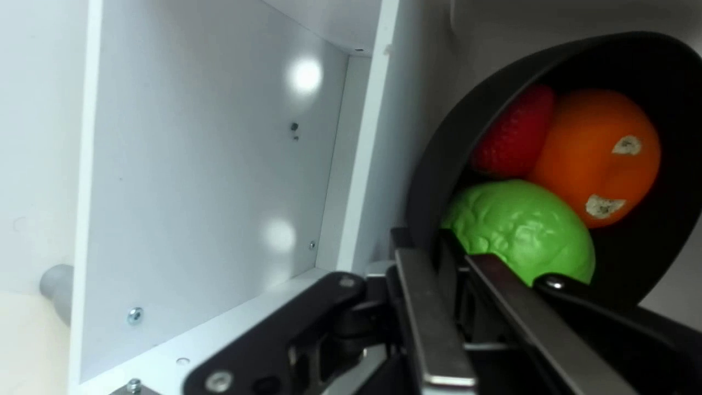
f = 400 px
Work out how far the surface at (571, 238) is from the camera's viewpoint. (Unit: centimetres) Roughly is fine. 17
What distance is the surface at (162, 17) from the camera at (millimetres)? 213
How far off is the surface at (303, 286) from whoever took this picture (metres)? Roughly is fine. 0.41
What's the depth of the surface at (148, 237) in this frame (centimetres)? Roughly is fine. 24
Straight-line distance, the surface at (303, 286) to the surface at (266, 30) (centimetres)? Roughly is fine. 24
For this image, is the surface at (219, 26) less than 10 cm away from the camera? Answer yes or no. no
